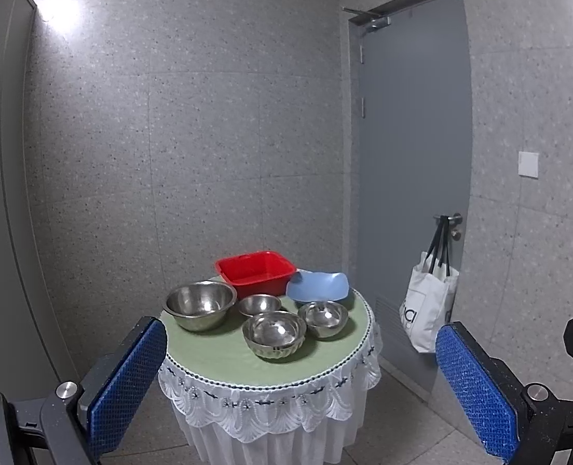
Which is the closer of the two, the blue plate at pixel (x=317, y=287) or the grey door at pixel (x=412, y=157)?
the blue plate
Which is the closer of the two, the large steel bowl at pixel (x=200, y=305) or the round table at pixel (x=216, y=360)?
the round table
Which is the closer of the two, the red square basin at pixel (x=255, y=267) or the white tote bag at pixel (x=428, y=308)?
the red square basin
Which is the closer of the two, the spot at (x=429, y=222) or the spot at (x=226, y=362)?
the spot at (x=226, y=362)
Which is the closer of the two, the spot at (x=249, y=205) or the spot at (x=118, y=206)?
the spot at (x=118, y=206)
Which is the closer of the two, the spot at (x=453, y=261) or the spot at (x=562, y=137)?
the spot at (x=562, y=137)
How far is the spot at (x=243, y=157) from me, looking through this camera? A rough figure will do. Don't use digits.
one hundred eighty centimetres
